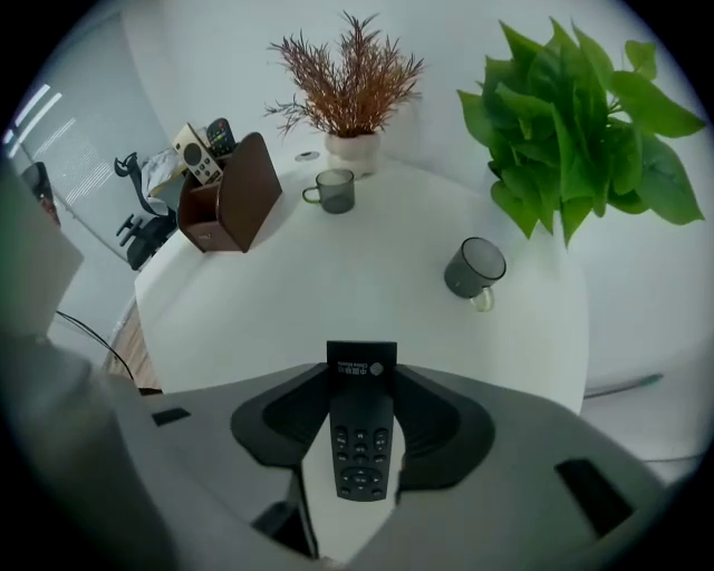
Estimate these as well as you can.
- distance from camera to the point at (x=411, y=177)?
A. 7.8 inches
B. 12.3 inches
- B
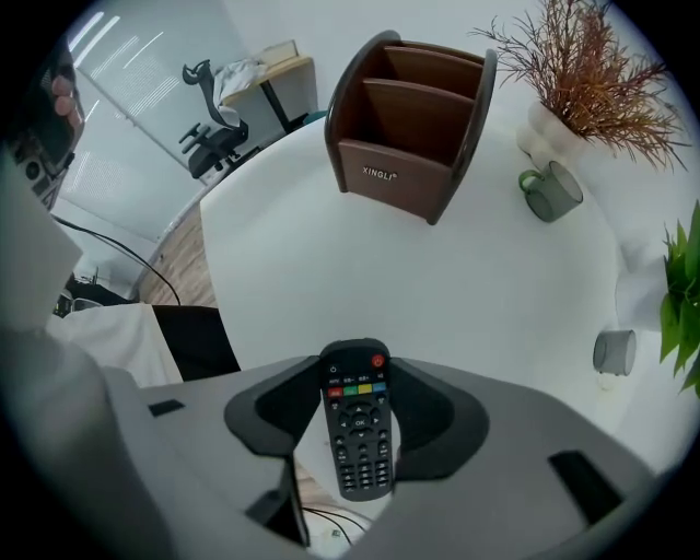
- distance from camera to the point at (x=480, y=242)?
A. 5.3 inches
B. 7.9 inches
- A
